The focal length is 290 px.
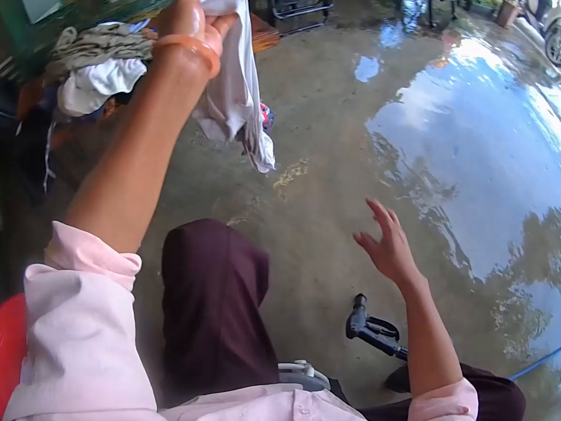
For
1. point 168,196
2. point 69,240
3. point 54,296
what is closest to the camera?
point 54,296

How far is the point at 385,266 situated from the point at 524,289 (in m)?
1.031

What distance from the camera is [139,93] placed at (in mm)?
219

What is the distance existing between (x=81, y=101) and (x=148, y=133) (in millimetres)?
561

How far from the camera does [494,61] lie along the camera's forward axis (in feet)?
5.048

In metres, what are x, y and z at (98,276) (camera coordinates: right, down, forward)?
(-0.148, 0.059, 0.203)

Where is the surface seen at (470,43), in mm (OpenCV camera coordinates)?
(1493, -1237, 1649)

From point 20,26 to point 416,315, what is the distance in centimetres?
217.8

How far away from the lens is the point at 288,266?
0.875 m

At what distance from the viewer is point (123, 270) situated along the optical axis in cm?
24.0

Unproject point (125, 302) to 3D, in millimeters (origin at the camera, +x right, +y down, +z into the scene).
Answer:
(-133, 84, 222)

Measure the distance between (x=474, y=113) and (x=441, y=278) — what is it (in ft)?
3.359

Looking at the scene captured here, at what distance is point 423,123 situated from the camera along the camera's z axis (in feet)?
4.951

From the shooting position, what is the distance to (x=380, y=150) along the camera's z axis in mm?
1092

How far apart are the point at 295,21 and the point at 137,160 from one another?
1.683 meters

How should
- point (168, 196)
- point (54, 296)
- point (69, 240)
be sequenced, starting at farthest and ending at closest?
point (168, 196)
point (69, 240)
point (54, 296)

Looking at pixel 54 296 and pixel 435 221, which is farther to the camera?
pixel 435 221

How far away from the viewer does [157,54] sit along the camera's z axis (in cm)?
21.2

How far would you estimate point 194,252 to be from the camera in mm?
382

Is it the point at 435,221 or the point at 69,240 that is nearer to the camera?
the point at 69,240

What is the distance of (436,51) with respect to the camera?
5.258 ft

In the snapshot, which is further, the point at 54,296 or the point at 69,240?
the point at 69,240

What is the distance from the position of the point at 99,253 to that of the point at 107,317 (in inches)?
2.22
